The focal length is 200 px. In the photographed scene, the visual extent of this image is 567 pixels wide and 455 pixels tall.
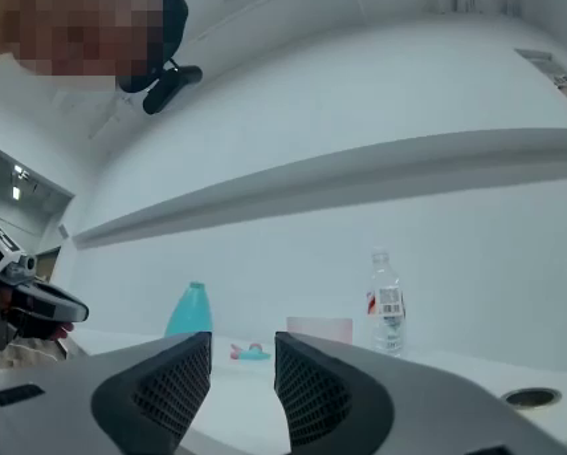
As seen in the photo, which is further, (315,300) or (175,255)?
(175,255)

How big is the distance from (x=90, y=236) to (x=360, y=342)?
291.0 centimetres

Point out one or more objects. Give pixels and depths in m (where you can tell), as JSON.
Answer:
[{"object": "clear water bottle", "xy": [387, 301]}, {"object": "pink translucent cup", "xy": [319, 329], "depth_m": 0.195}]

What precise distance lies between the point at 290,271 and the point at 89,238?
268.0 centimetres

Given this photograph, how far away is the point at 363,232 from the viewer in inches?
31.61

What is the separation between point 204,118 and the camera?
1.45 metres

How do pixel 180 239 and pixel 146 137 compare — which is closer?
pixel 180 239

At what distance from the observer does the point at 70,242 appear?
1.91 metres

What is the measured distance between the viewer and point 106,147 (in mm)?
2525

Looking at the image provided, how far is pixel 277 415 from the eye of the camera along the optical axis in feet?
0.50

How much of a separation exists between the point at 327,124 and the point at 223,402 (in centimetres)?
103.7

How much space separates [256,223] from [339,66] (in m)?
1.11

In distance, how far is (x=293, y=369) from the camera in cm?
8.8

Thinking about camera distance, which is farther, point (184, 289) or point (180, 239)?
point (180, 239)

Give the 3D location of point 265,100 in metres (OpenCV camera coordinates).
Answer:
(-0.092, -0.841, 1.202)

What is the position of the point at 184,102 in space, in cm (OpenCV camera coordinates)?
(-104.8, -142.4, 186.2)

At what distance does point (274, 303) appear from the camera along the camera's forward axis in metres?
0.80

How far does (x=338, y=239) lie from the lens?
0.83 metres
